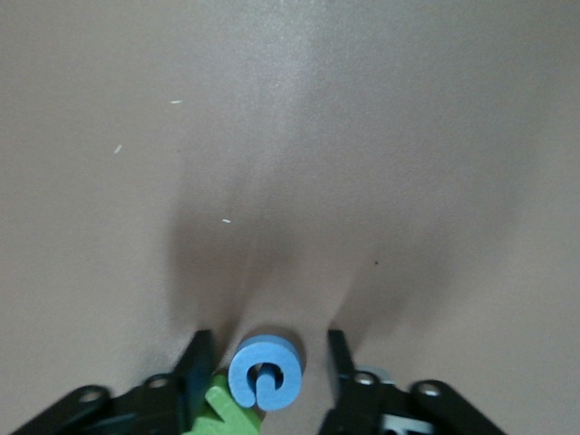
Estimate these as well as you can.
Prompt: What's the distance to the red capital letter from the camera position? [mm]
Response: can't see any red capital letter

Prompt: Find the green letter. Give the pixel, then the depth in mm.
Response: 222,412, 149 millimeters

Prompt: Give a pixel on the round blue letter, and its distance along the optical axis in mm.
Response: 266,372, 148 millimeters

